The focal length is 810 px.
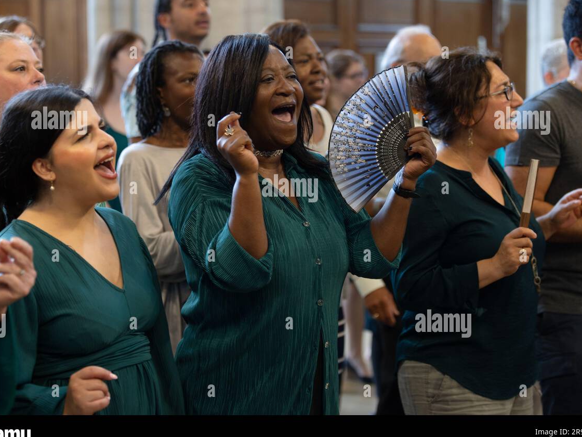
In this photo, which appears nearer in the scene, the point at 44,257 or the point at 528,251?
the point at 44,257

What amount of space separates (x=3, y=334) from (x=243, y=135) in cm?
66

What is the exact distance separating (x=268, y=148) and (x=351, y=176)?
0.23 metres

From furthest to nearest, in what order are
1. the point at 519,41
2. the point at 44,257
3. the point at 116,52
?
1. the point at 519,41
2. the point at 116,52
3. the point at 44,257

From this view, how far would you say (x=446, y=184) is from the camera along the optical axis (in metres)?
2.38

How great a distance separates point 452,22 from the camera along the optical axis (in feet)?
24.4

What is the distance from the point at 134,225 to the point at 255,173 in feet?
1.45

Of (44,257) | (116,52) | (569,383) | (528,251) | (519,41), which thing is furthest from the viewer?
(519,41)

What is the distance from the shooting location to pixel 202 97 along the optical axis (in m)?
2.02

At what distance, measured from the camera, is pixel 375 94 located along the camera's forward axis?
212 centimetres

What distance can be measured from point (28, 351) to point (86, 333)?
0.13 meters

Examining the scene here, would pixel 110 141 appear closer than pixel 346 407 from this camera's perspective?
Yes

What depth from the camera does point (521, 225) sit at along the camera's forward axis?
2.36 meters

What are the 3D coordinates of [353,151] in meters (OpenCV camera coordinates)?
(0.16, -0.17, 2.11)

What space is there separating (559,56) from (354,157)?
2.50 m

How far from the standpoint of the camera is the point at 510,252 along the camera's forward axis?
227 centimetres

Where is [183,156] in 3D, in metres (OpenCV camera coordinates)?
(-0.27, -0.16, 2.07)

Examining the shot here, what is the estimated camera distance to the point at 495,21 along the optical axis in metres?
7.46

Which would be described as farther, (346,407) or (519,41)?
(519,41)

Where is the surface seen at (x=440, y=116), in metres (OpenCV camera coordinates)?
(0.46, -0.31, 2.49)

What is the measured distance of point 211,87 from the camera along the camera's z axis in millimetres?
1997

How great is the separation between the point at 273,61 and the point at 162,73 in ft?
2.96

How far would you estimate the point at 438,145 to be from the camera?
2690 mm
